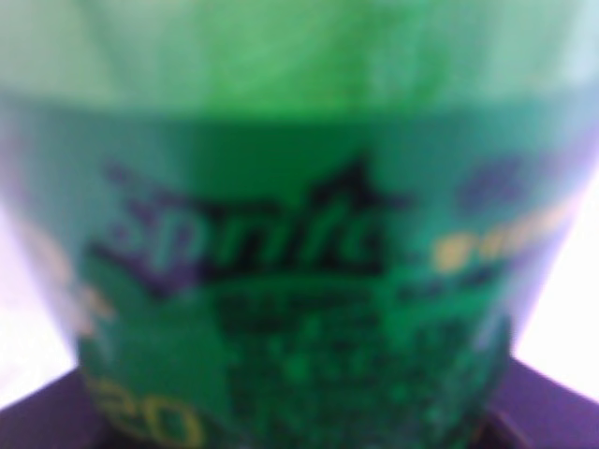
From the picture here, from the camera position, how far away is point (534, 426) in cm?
5.8

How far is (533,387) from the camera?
6.9 cm

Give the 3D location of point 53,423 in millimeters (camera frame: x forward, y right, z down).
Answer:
(60, -32, 28)

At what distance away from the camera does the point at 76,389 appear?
0.227 feet

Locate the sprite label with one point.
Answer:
[299, 281]

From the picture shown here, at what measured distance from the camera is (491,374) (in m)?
0.073

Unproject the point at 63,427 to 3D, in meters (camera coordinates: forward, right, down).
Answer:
(0.059, -0.030, 0.028)

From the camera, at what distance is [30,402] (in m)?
0.065

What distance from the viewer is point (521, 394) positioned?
0.220 feet

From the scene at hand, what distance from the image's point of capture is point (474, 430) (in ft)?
0.199

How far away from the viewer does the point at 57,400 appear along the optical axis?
0.215 ft
